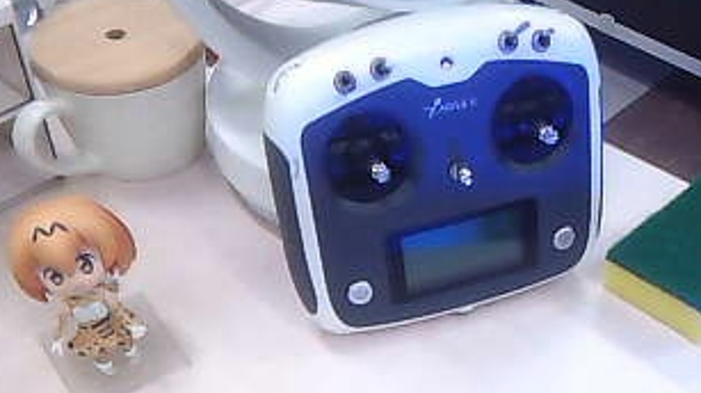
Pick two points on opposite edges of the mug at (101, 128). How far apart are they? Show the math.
Actual size ≈ 11.2 cm
Endpoints: (15, 143), (204, 112)
Size in pixels = sqrt((204 - 15)^2 + (143 - 112)^2) = 192 px
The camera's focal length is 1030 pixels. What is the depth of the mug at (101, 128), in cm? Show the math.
Depth = focal length * actual size / size in pixels = 1030 * 11.2 / 192 = 60.1 cm
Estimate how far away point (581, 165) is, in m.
0.549
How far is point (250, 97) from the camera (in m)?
0.624
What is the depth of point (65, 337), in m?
0.524
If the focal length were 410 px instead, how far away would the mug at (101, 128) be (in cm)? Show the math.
Depth = focal length * actual size / size in pixels = 410 * 11.2 / 192 = 23.9 cm
